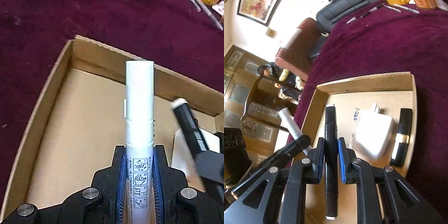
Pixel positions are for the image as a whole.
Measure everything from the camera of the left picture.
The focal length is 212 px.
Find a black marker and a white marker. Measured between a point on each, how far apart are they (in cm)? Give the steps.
Black marker: at (184, 117), depth ≈ 14.7 cm
White marker: at (140, 107), depth ≈ 9.6 cm
Difference across the image ≈ 3.4 cm
Depth difference = 14.7 − 9.6 = 5.1 cm
Straight-line distance = √(difference across the image² + depth difference²) = √(3.4² + 5.1²) = 6.1 cm
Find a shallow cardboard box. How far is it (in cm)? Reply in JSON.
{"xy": [67, 59], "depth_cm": 18.6}
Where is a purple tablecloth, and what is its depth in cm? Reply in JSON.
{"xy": [32, 10], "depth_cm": 22.6}
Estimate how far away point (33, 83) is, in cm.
17.8
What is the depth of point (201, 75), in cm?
30.0
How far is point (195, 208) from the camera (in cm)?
6.6
